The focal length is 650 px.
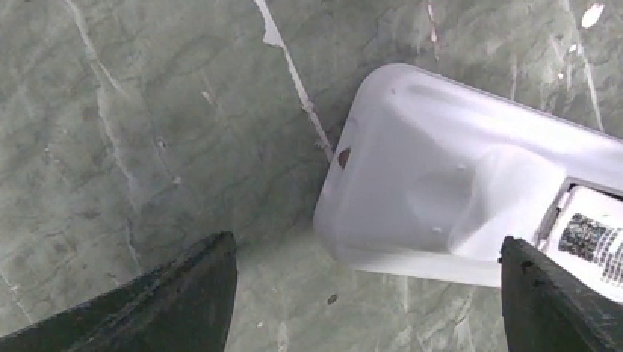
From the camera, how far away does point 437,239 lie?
152 mm

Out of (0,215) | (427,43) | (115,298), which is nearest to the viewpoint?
(115,298)

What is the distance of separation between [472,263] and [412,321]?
0.117 feet

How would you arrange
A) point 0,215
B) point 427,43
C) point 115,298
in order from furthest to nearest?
1. point 427,43
2. point 0,215
3. point 115,298

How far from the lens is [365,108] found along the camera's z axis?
0.145 meters

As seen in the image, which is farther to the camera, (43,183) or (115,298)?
(43,183)

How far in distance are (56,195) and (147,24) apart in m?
0.039

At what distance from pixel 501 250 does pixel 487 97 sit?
0.121ft

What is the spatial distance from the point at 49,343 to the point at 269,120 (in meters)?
0.073

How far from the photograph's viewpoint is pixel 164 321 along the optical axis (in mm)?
107

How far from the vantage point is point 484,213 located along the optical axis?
0.505ft

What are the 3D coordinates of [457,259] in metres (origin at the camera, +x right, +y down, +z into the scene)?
(0.036, 0.020, 0.158)

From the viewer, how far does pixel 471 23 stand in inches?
6.26

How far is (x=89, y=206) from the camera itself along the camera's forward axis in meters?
0.141

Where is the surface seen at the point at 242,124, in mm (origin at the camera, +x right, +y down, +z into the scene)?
(-15, -11, 146)

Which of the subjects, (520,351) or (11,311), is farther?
(11,311)

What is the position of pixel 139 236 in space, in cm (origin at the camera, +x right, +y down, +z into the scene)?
(-3.7, 1.3, 14.7)

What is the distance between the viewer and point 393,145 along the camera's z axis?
141 millimetres

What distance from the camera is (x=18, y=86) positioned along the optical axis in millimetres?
128

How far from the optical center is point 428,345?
0.638ft

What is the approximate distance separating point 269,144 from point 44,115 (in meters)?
0.046

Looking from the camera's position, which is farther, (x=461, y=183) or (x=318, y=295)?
(x=318, y=295)
